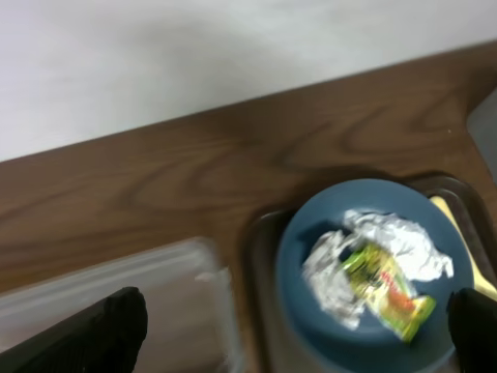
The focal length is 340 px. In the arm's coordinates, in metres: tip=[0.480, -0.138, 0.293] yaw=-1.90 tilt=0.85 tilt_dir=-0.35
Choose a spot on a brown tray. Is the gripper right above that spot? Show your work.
Brown tray: at (286, 357)
Going straight down, the gripper lands at: (288, 320)
Offset right in the picture: about 0.000 m
Offset up in the picture: about -0.036 m
Picture right, in the arm's axes = (cos(yaw), sin(yaw)) = (cos(-1.90), sin(-1.90)) = (-0.323, -0.946)
Picture up, in the arm's axes = (-sin(yaw), cos(yaw)) = (0.946, -0.323)
Move = offset right * picture right + offset up * picture up = 0.000 * (-0.323, -0.946) + (-0.036) * (0.946, -0.323) = (-0.034, 0.012) m
Goal = tip + move = (0.480, -0.138) + (-0.034, 0.012) = (0.446, -0.126) m
Distance to move = sqrt((-0.034)^2 + 0.012^2) = 0.036 m
Lined up (within 0.02 m)? 0.036 >= 0.02, so no
